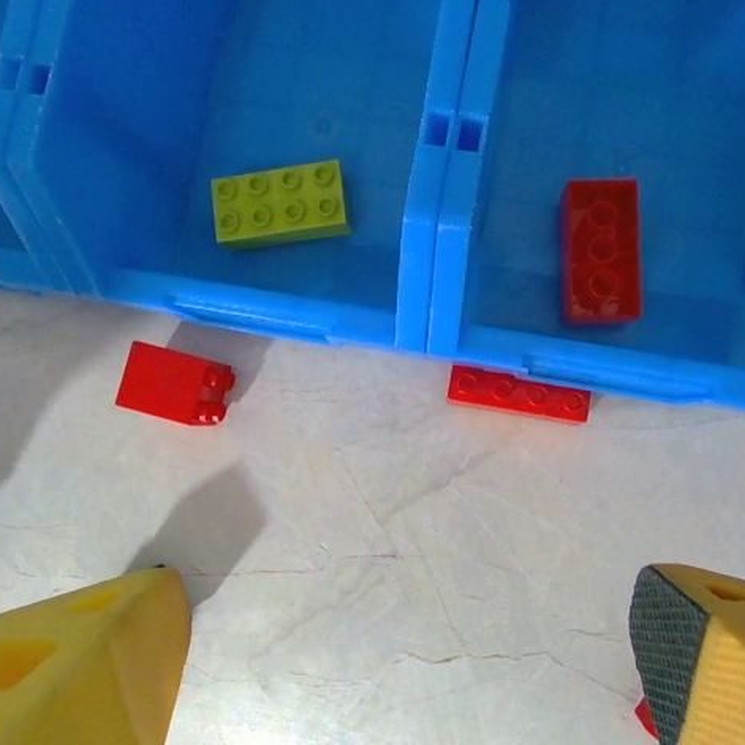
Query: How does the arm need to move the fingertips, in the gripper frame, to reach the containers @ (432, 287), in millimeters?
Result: 9mm to the right / 0mm up / 144mm forward
